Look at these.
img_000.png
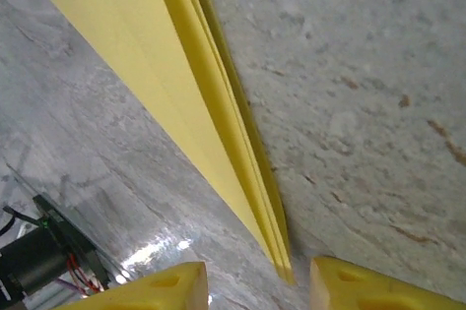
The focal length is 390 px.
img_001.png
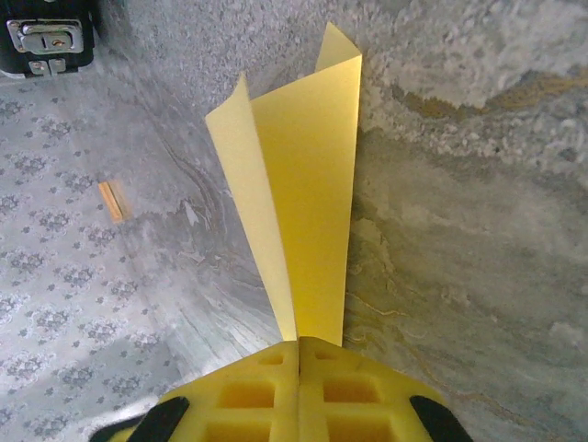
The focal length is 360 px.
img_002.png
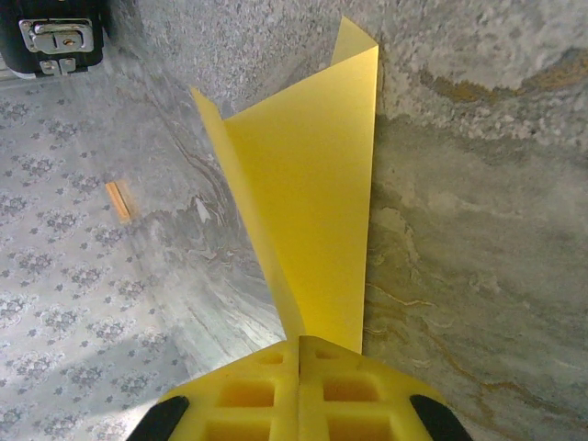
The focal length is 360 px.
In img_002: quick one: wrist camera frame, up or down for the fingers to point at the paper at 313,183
Up.
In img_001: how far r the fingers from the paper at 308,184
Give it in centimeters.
5.0 centimetres.
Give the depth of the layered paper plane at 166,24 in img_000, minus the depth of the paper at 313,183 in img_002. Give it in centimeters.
-2.9 centimetres.
